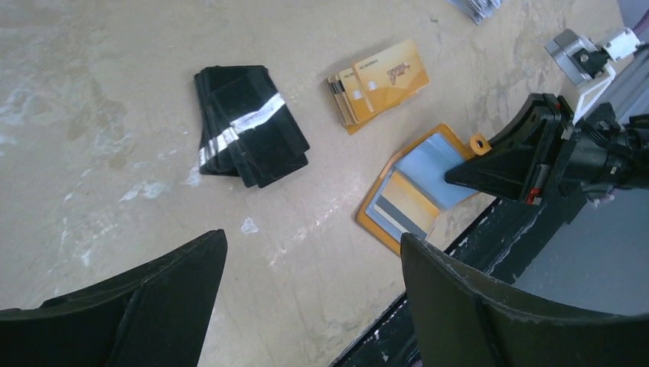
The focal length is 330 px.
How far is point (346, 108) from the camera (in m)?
0.34
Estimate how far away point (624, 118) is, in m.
0.60
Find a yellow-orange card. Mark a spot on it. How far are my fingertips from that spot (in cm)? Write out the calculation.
Where the fingertips would meet: at (311, 240), depth ≈ 14.8 cm
Yellow-orange card: at (390, 73), depth ≈ 35.4 cm
Ahead = object depth - fingertip depth = 35.4 - 14.8 = 20.6 cm
Right of the fingertips ≈ 7.4 cm
Down from the fingertips ≈ -14.7 cm
Total distance = sqrt(ahead^2 + right^2 + down^2) = sqrt(20.6^2 + 7.4^2 + (-14.7)^2) = 26.4 cm
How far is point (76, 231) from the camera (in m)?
0.26
